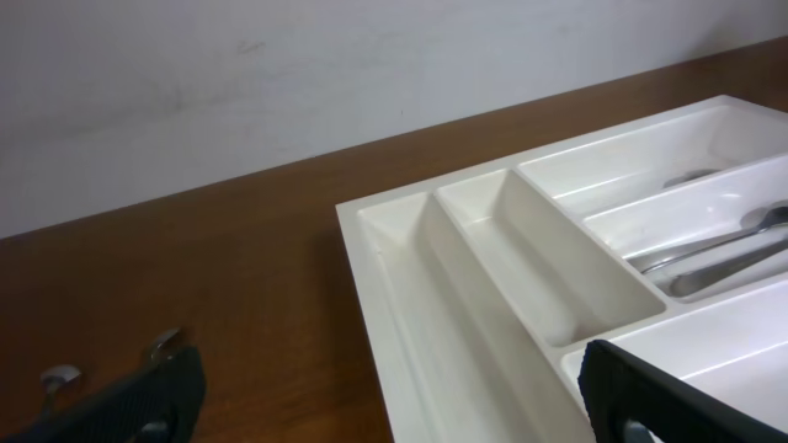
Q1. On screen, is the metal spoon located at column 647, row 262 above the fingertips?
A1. Yes.

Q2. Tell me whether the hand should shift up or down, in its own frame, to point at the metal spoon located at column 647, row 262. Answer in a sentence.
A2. For pointing at the metal spoon located at column 647, row 262, the required vertical shift in the tool frame is down.

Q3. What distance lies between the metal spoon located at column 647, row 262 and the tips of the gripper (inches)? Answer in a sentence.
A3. The Euclidean distance from the gripper fingertips to the metal spoon located at column 647, row 262 is 11.8in.

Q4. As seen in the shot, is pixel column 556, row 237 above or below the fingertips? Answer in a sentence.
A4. Pixel column 556, row 237 appears above the fingertips in the shot.

